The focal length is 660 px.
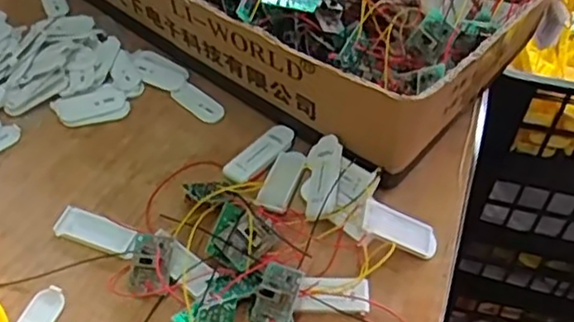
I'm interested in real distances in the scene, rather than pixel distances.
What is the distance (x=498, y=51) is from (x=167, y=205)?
0.255 meters

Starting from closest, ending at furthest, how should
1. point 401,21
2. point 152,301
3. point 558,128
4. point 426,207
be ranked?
point 152,301, point 426,207, point 401,21, point 558,128

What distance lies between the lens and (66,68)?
50.0 cm

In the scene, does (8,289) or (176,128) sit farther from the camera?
(176,128)

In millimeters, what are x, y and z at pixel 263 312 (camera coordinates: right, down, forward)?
(-13, 86, 372)

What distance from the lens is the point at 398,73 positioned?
1.543 ft

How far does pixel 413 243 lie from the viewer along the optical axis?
0.405 meters

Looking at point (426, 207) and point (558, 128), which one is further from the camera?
point (558, 128)

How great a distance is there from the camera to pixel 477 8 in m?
0.483

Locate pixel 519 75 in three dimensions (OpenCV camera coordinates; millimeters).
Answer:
(224, -82, 642)

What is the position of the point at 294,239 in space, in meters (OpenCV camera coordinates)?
(0.005, 0.049, 0.407)

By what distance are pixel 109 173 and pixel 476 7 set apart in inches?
11.38

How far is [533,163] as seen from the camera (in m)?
0.750

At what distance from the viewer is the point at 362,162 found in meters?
0.431

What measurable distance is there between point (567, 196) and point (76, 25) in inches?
22.12

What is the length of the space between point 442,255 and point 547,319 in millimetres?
645

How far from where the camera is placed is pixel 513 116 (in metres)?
0.702

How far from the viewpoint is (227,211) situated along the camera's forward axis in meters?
0.411

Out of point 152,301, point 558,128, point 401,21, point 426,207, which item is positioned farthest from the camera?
point 558,128

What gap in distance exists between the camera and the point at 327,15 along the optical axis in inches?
17.82

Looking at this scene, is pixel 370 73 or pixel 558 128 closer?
pixel 370 73

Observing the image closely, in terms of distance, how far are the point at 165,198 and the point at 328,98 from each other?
126 mm

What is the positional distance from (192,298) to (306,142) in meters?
0.142
